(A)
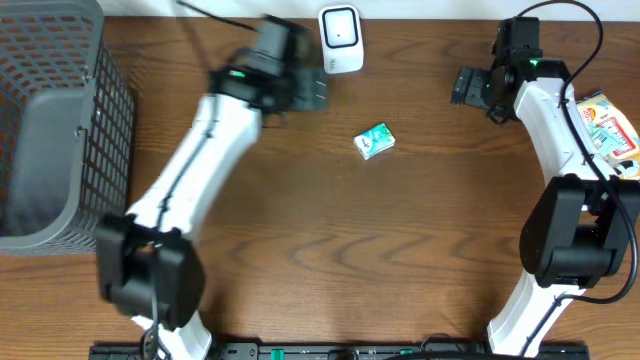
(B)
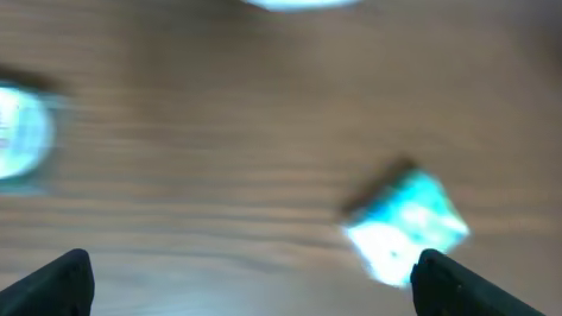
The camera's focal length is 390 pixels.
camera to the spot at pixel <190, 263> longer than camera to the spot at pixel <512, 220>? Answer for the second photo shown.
no
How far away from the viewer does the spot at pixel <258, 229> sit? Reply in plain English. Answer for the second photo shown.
Roughly 28.5 centimetres from the viewpoint.
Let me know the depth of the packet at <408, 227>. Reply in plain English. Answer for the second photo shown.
Somewhere near 30.6 centimetres.
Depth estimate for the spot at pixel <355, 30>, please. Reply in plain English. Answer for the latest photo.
31.9 centimetres from the camera.
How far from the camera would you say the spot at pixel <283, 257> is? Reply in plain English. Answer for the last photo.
Approximately 28.9 centimetres.
